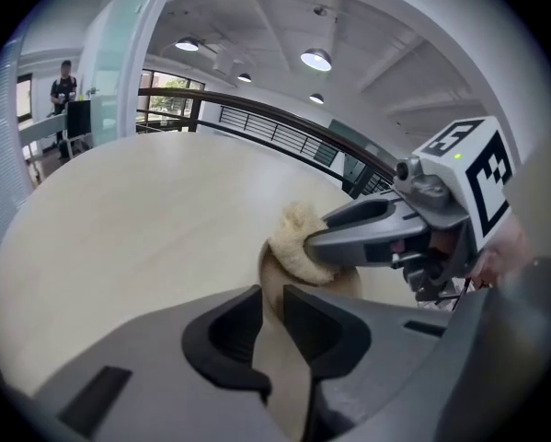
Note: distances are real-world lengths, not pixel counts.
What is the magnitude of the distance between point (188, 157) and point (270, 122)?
5591mm

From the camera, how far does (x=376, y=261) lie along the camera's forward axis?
0.093 m

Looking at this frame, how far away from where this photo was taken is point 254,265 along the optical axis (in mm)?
166

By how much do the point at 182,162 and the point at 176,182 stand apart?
104 millimetres

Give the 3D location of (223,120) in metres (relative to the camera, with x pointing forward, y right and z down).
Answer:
(4.886, -2.221, -4.306)

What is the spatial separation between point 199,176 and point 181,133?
0.408 metres

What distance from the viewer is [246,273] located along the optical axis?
15.4cm

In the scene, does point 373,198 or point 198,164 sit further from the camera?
point 198,164

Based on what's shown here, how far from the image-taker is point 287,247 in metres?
0.126

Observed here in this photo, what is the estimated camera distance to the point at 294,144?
16.564ft

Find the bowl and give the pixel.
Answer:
(352, 280)

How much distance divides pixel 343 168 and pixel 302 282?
5071 millimetres

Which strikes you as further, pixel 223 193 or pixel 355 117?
pixel 355 117

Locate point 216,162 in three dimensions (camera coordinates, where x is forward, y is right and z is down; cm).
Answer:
(34.8, -16.3, -16.2)

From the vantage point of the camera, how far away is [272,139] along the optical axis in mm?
5079

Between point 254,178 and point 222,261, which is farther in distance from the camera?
point 254,178

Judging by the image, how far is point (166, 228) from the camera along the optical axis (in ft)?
0.506

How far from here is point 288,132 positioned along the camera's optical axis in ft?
15.521
